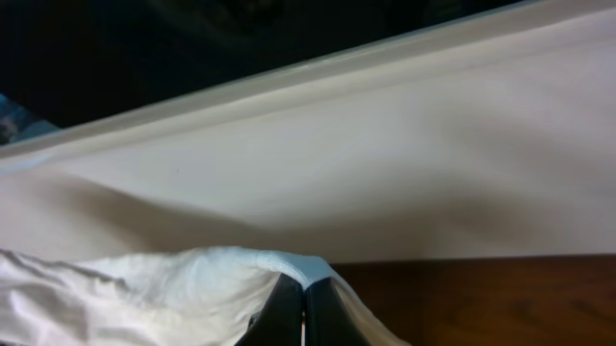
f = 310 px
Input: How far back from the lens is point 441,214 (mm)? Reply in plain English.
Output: Approximately 435 mm.
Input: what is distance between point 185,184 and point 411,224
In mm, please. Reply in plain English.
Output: Straight line: 346 mm.
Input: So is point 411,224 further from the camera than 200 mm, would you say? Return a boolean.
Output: True
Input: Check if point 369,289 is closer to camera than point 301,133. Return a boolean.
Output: False
